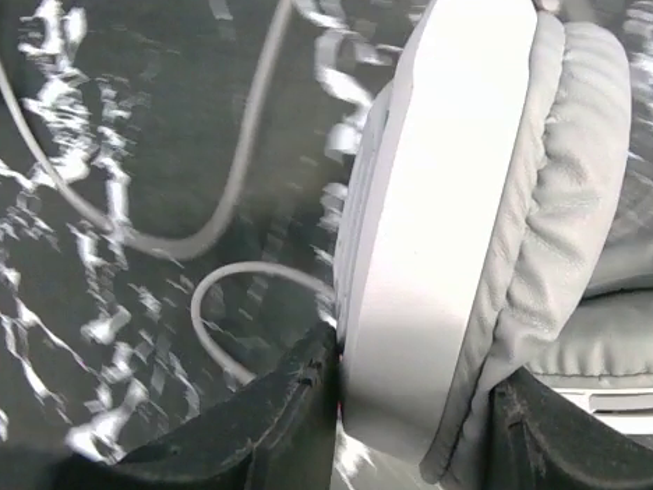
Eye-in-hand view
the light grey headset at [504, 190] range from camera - 10.4 cm
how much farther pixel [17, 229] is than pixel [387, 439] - 19.1 cm
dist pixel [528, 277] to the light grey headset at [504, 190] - 1.6 cm
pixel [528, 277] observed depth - 10.5 cm
